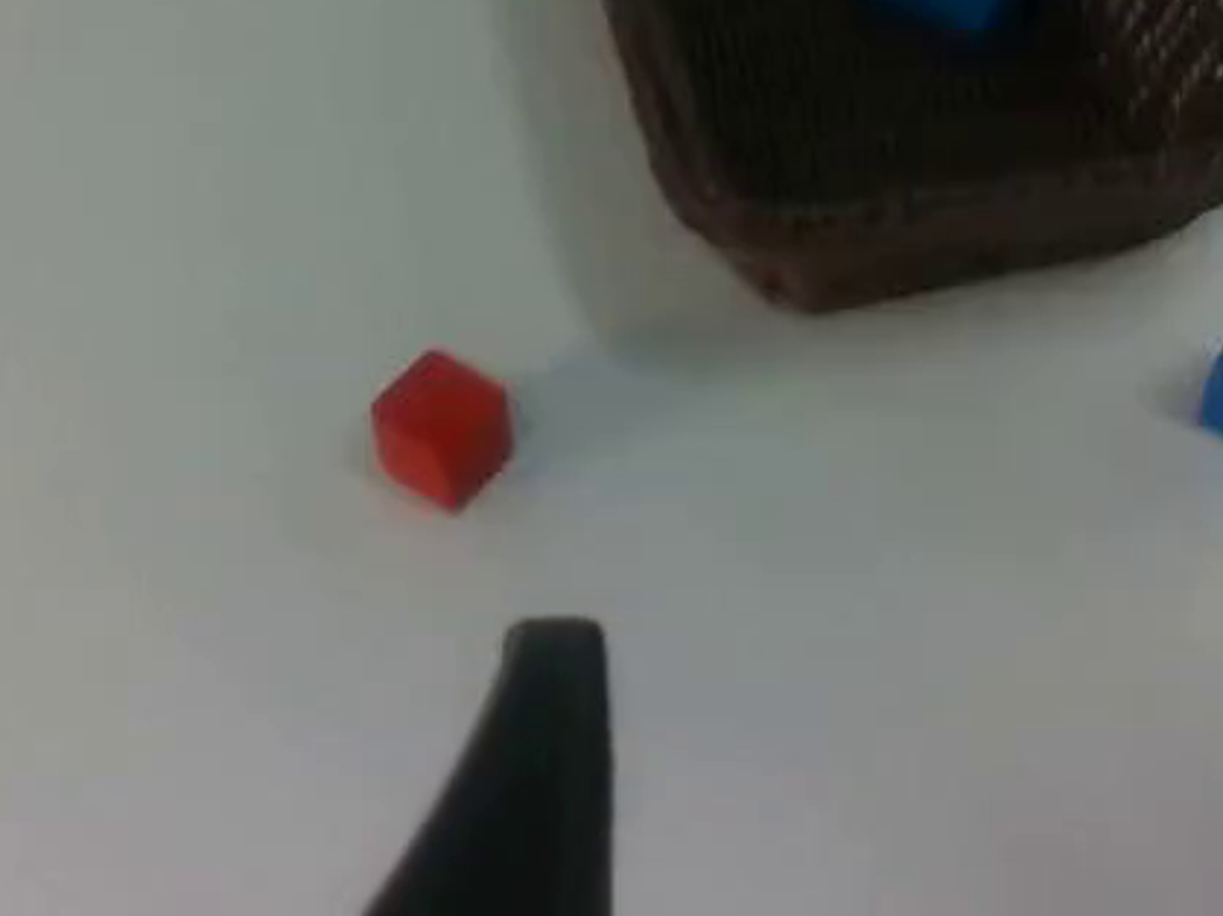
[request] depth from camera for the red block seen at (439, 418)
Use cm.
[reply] roughly 48.6 cm
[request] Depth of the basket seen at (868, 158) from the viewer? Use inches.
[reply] roughly 22.7 in
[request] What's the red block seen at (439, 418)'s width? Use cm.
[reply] roughly 4.0 cm
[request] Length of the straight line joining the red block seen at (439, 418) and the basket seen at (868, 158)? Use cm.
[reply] roughly 17.8 cm
